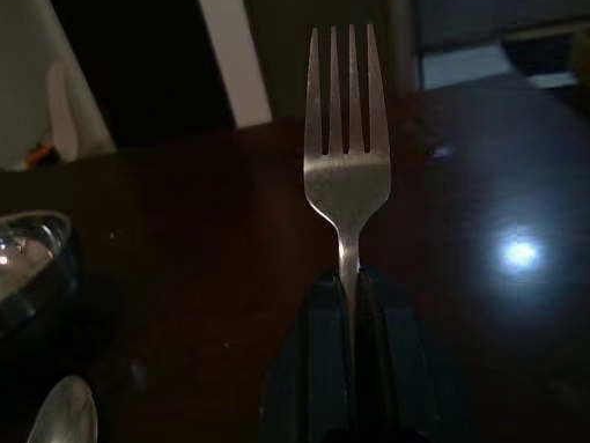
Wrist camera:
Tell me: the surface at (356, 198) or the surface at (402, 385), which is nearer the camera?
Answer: the surface at (402, 385)
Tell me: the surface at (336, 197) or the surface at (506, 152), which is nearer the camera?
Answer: the surface at (336, 197)
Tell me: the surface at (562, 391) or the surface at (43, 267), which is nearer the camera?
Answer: the surface at (562, 391)
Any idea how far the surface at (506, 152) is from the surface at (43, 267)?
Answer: 37 cm
